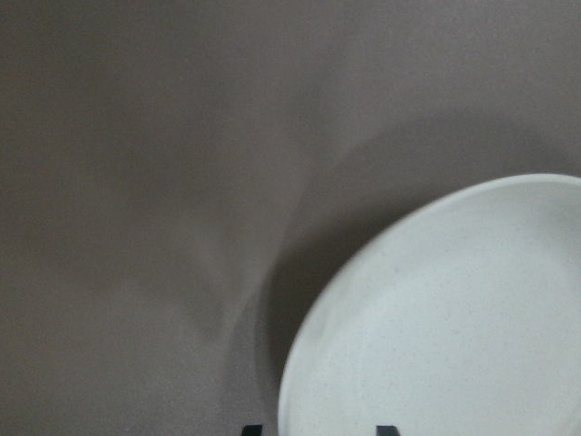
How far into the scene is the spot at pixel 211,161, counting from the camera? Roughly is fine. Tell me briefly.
The distance from the camera to the spot at pixel 211,161 is 0.18 m.
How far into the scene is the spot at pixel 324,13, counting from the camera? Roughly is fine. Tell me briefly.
The distance from the camera to the spot at pixel 324,13 is 0.18 m.
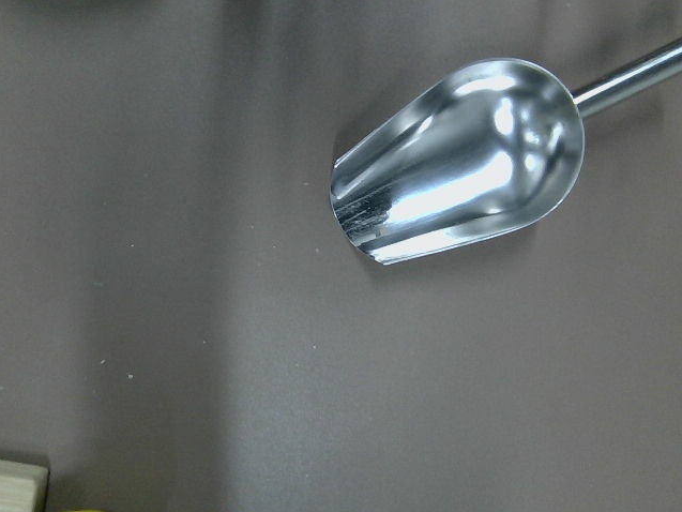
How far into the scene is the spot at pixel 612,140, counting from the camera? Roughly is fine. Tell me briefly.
The distance from the camera to the spot at pixel 612,140 is 0.32 m.
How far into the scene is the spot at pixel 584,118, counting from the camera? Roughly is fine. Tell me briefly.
The distance from the camera to the spot at pixel 584,118 is 0.30 m.
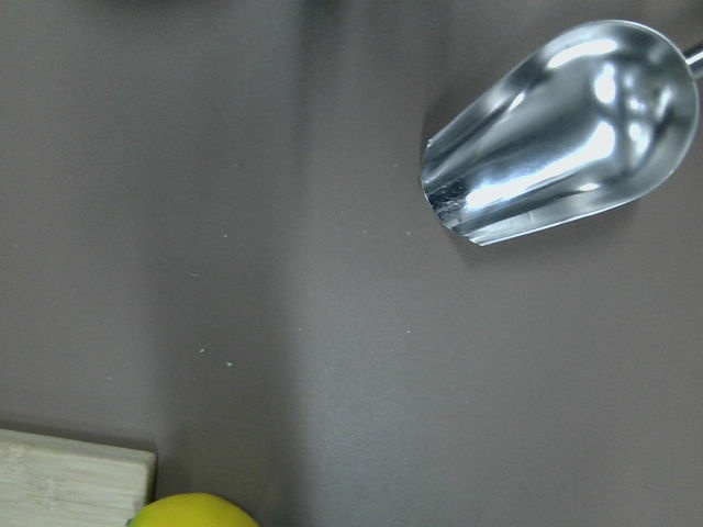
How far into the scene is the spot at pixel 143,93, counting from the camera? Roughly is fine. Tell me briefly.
The distance from the camera to the spot at pixel 143,93 is 0.31 m.
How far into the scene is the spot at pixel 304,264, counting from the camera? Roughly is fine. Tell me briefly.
The distance from the camera to the spot at pixel 304,264 is 0.32 m.
